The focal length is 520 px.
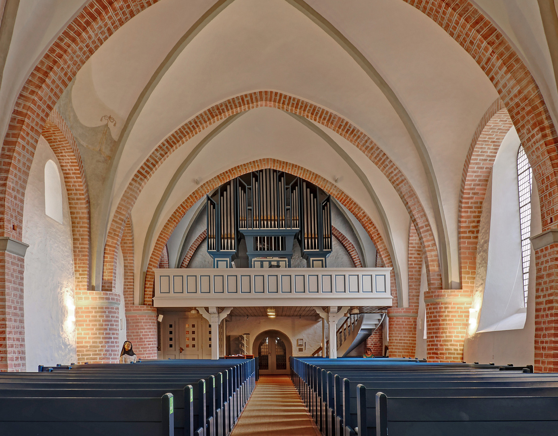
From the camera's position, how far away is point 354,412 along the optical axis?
4.38 m

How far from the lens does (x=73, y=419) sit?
271cm

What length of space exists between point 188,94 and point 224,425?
24.3 ft

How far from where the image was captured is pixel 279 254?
20.5 m

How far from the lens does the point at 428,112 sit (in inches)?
422

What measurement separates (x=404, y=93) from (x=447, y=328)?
540cm

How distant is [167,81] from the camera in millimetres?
10656

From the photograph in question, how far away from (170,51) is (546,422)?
8.91 meters

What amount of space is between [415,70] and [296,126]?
5.37m

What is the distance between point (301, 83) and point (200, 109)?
235 centimetres

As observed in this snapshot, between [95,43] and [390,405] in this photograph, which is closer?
[390,405]

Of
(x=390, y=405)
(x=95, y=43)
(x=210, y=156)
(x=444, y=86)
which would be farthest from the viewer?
(x=210, y=156)

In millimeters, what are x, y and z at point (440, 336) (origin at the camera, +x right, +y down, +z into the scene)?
(3722, 2734, 12102)

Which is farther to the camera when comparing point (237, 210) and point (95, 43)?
point (237, 210)

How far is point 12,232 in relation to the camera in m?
7.14

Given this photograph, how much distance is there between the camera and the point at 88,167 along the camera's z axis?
11305 mm

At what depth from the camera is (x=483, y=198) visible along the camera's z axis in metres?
11.5

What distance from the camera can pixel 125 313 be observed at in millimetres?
16406

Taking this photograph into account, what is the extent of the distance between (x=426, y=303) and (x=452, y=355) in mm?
1306

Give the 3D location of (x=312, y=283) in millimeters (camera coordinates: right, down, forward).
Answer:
(1073, 2100, 16891)

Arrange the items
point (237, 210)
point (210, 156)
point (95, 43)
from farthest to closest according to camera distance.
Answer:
point (237, 210) > point (210, 156) > point (95, 43)

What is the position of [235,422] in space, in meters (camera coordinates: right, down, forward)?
(-0.65, 3.02, 7.73)
